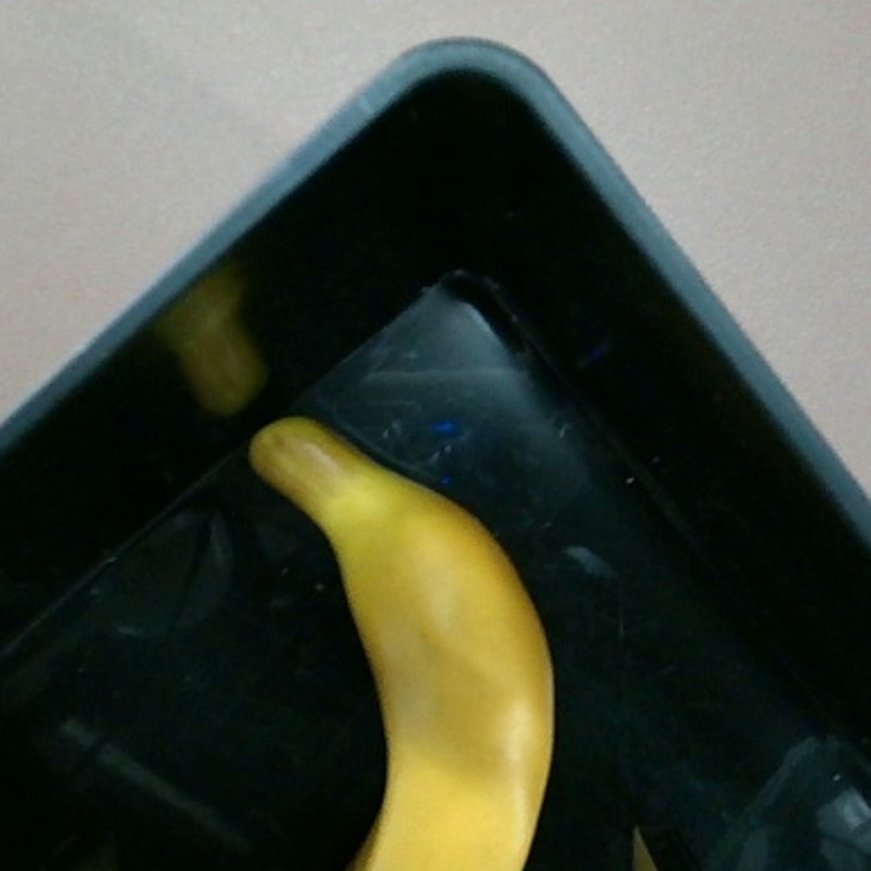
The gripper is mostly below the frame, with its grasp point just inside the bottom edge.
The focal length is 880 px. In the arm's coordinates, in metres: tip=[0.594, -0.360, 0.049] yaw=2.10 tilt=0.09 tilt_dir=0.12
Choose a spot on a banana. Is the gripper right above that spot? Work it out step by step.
Banana: at (452, 691)
Going straight down, the gripper lands at: (391, 789)
Error right in the picture ≈ 0.013 m
Error up in the picture ≈ 0.021 m
Picture right, in the arm's axes = (cos(yaw), sin(yaw)) = (cos(2.10), sin(2.10)) = (-0.505, 0.863)
Picture up, in the arm's axes = (-sin(yaw), cos(yaw)) = (-0.863, -0.505)
Move = error right * picture right + error up * picture up = 0.013 * (-0.505, 0.863) + 0.021 * (-0.863, -0.505) = (-0.025, 0.001) m
New position = tip + move = (0.594, -0.360) + (-0.025, 0.001) = (0.569, -0.359) m
Length of the move = sqrt((-0.025)^2 + 0.001^2) = 0.025 m
Lined up (within 0.02 m)? 0.025 >= 0.02, so no
